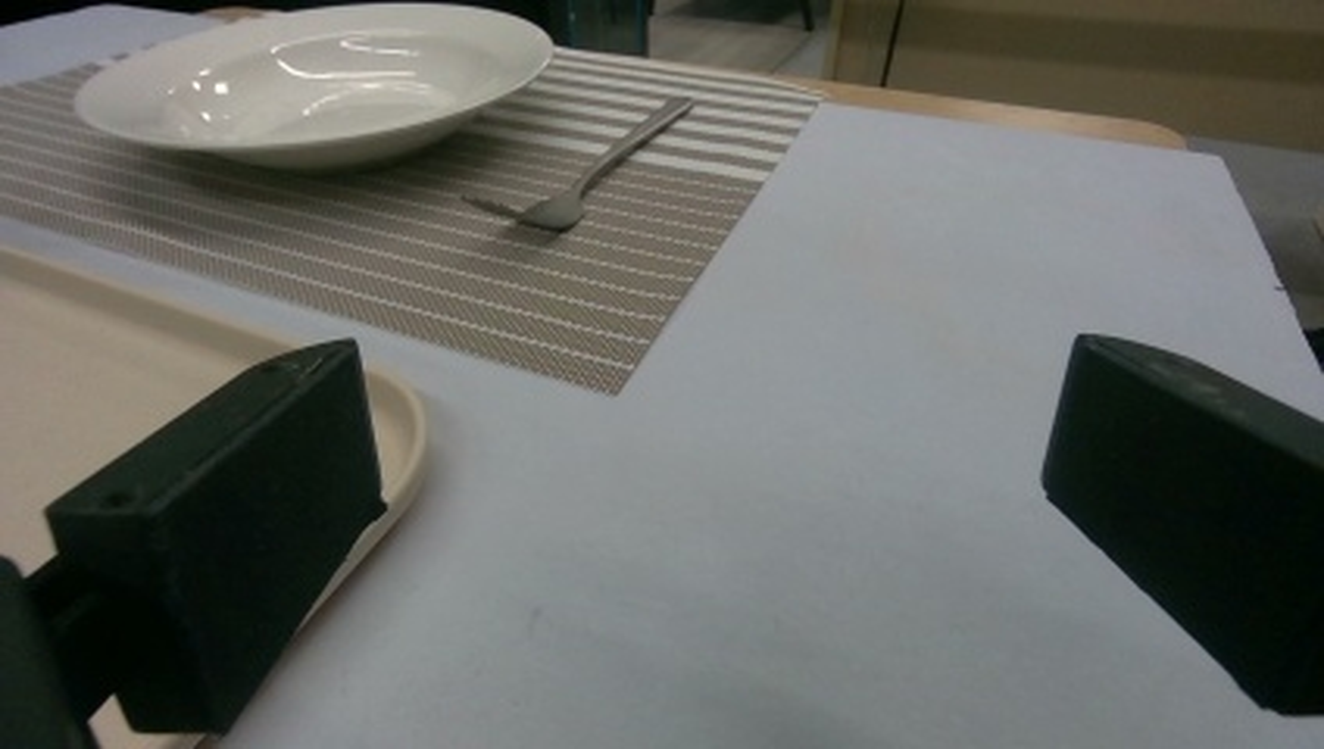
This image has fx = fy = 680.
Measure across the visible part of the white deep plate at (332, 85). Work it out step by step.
Real size ≈ 19.4 cm
Edge pixels: (76, 105), (537, 74)
Apparent size = √((537 − 76)² + (105 − 74)²) = 462 px
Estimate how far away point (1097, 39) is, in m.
1.201
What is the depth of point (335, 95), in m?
0.374
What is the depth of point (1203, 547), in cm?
6.7
